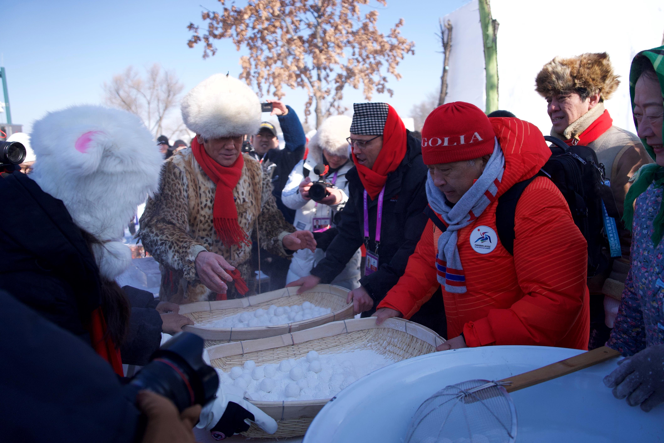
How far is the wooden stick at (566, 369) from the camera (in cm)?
102.0
